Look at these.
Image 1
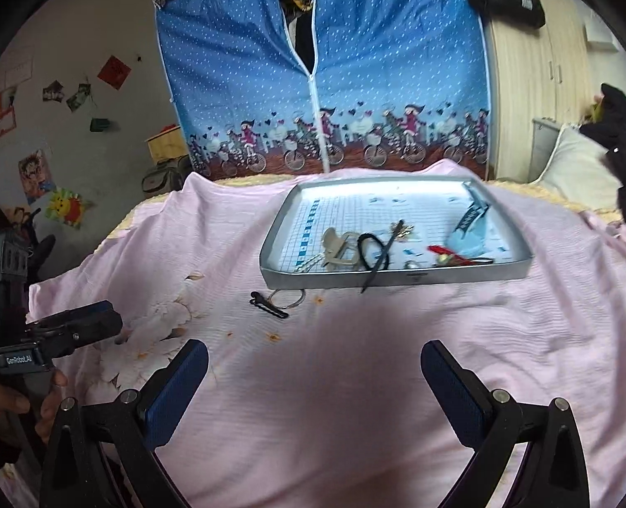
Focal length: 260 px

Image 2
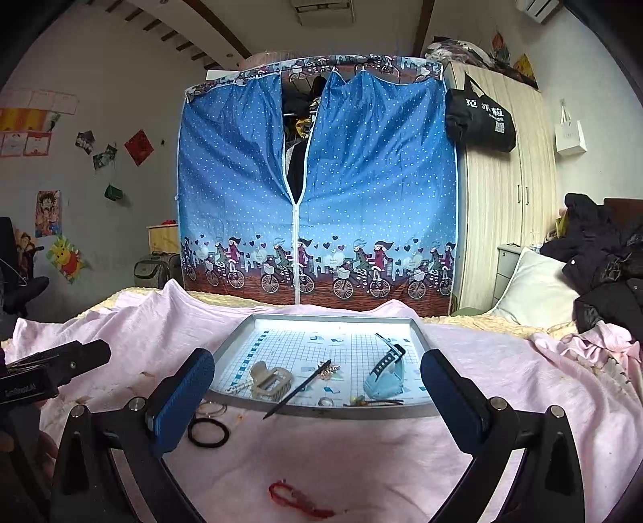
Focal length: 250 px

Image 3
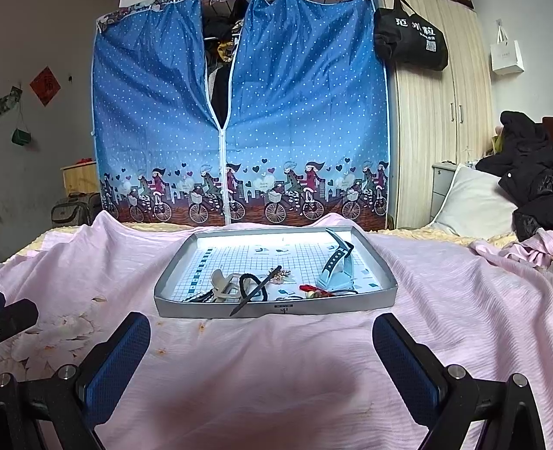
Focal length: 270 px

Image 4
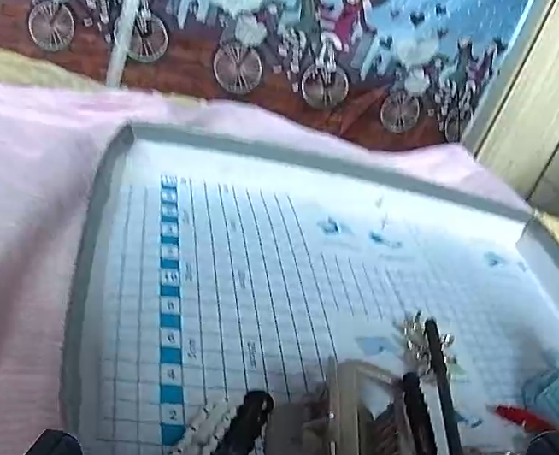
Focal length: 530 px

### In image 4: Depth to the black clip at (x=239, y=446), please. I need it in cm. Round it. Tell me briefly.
Around 20 centimetres.

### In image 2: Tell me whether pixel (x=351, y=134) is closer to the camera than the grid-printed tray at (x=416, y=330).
No.

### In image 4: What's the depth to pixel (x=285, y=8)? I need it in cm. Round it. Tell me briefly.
I'd estimate 90 centimetres.

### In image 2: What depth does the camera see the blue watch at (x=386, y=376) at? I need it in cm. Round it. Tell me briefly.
31 centimetres, roughly.

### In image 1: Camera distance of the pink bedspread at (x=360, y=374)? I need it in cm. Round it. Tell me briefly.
Roughly 19 centimetres from the viewpoint.

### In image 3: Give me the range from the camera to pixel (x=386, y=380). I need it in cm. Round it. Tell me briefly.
Its depth is about 20 centimetres.

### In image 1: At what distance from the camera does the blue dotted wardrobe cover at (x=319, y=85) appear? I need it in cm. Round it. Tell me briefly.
I'd say 88 centimetres.

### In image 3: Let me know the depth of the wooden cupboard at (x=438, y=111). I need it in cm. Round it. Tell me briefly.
The camera is 109 centimetres from the wooden cupboard at (x=438, y=111).

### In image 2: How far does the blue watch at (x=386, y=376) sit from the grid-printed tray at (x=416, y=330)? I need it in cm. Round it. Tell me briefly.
About 17 centimetres.

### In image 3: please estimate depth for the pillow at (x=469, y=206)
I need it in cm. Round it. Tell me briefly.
70 centimetres from the camera.

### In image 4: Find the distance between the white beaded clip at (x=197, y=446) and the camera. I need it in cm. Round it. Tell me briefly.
That's 19 centimetres.

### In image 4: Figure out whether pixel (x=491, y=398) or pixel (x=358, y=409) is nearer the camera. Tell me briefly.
Pixel (x=358, y=409) is closer to the camera.

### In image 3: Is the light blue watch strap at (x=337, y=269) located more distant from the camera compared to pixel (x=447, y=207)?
No.

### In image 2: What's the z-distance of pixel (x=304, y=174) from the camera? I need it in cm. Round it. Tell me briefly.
Maybe 111 centimetres.

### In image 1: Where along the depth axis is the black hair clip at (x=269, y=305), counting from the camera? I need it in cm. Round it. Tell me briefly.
The camera is 28 centimetres from the black hair clip at (x=269, y=305).

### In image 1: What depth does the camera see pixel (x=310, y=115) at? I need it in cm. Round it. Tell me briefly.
That's 97 centimetres.

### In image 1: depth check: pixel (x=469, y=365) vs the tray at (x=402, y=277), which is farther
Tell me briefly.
I'd go with the tray at (x=402, y=277).

